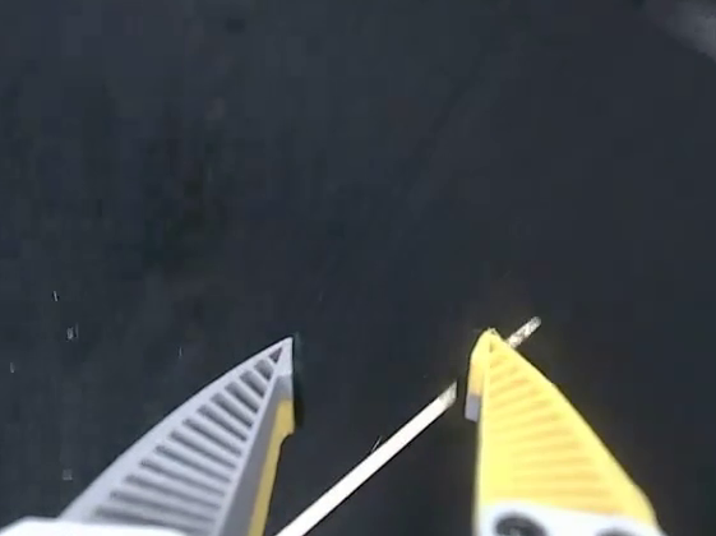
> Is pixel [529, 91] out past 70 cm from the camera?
no
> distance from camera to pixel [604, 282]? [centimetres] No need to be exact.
Its depth is about 28 cm.
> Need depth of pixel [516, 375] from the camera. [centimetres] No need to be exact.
Looks like 12 cm.
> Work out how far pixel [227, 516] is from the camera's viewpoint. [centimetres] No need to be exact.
It's roughly 8 cm from the lens.
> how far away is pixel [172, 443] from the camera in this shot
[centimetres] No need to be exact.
I'd say 9 cm.
